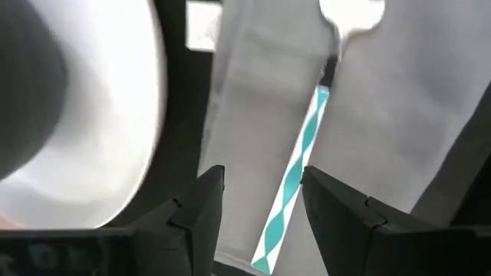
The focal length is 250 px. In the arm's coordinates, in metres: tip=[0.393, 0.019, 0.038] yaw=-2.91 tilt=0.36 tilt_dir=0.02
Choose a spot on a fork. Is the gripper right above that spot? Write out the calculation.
Fork: pixel (302, 153)
Where the gripper would land: (287, 150)
Error right in the picture ≈ 0.009 m
Error up in the picture ≈ -0.001 m
Picture right, in the arm's axes = (cos(yaw), sin(yaw)) = (cos(-2.91), sin(-2.91)) = (-0.973, -0.230)
Picture up, in the arm's axes = (-sin(yaw), cos(yaw)) = (0.230, -0.973)
Move = error right · picture right + error up · picture up = 0.009 · (-0.973, -0.230) + (-0.001) · (0.230, -0.973) = (-0.009, -0.001) m
Target = tip + move = (0.393, 0.019) + (-0.009, -0.001) = (0.384, 0.018) m
Distance to move = √((-0.009)² + (-0.001)²) = 0.009 m
Lined up (within 0.02 m)? 0.009 < 0.02, so yes
